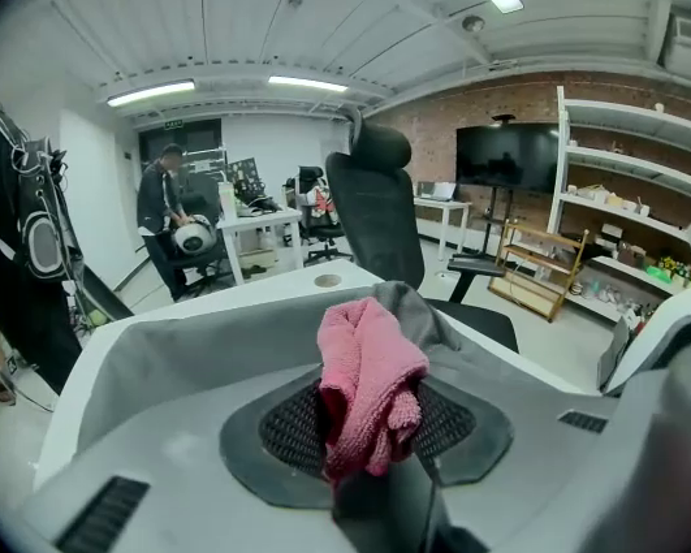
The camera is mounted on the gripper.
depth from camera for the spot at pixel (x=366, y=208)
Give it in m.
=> approximately 0.473 m
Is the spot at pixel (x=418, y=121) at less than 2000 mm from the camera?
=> no
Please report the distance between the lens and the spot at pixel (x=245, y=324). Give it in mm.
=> approximately 131 mm
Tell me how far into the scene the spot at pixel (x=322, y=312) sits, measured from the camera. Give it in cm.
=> approximately 15.1 cm
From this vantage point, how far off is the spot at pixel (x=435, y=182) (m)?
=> approximately 2.629 m
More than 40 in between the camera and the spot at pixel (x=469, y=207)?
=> yes
